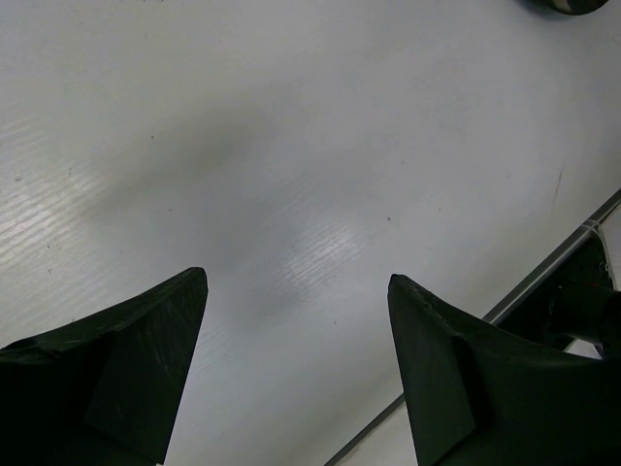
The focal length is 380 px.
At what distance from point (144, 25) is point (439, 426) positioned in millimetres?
264

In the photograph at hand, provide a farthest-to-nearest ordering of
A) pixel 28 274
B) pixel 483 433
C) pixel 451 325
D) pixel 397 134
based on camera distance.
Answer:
1. pixel 397 134
2. pixel 28 274
3. pixel 451 325
4. pixel 483 433

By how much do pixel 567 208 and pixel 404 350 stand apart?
1.413 feet

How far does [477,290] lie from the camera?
39.6cm

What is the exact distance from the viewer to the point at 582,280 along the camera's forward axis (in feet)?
1.52

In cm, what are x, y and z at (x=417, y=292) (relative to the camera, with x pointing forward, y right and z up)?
(11.6, 3.3, -1.7)

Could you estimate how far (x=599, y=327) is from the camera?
38.2 cm

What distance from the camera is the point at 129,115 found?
23.7 cm

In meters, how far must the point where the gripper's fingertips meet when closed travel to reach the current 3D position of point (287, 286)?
0.15

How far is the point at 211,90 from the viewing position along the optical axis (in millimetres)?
256

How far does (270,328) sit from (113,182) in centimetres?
15.3

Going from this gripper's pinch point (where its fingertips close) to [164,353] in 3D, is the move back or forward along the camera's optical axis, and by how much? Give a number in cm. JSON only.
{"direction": "back", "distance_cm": 4.0}

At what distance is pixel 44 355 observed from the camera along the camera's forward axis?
0.213ft

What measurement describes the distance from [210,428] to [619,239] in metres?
0.54

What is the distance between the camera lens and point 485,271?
398mm

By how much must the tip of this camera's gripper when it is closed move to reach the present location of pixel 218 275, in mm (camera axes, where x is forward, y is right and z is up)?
(124, -60, -11)

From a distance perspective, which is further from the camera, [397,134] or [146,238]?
[397,134]

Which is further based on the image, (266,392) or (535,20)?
(535,20)

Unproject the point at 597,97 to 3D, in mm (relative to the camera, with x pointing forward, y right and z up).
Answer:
(447, 340, 165)

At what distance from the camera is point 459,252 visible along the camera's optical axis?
378mm

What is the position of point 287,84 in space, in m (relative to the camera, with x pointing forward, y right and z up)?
(0.279, -0.017, 0.111)

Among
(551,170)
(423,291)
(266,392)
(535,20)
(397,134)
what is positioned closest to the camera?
(423,291)

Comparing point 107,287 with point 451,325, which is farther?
point 107,287

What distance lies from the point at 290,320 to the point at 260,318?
0.084ft

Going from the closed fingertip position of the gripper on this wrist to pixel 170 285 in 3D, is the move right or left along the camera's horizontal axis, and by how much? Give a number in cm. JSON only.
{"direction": "left", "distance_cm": 3.9}

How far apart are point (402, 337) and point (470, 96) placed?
0.31 metres

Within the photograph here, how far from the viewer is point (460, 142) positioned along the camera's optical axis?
1.183 ft
